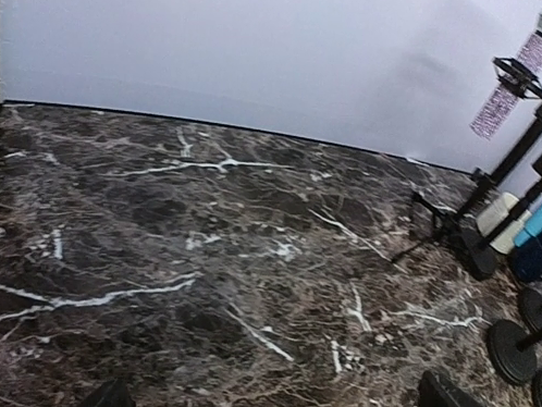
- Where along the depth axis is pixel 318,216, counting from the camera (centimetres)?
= 52.7
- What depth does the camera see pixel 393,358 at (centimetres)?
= 40.2
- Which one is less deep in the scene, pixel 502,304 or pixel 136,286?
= pixel 136,286
